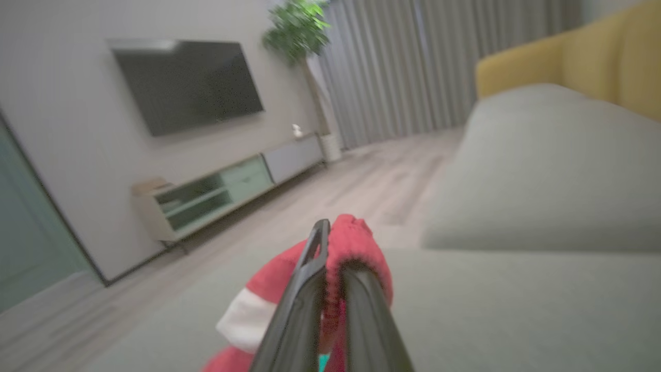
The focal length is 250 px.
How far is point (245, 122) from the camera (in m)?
2.63
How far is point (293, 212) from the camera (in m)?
2.01
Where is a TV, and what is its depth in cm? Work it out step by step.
Position in the image: (189, 79)
Endpoints: (177, 40), (197, 126)
Apparent span = √((197 − 177)² + (126 − 40)²) = 88 px
Actual span ≈ 71.8 cm
Depth = focal length × actual span ÷ apparent span = 250 × 71.8 ÷ 88 = 204.0 cm
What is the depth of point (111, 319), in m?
1.30
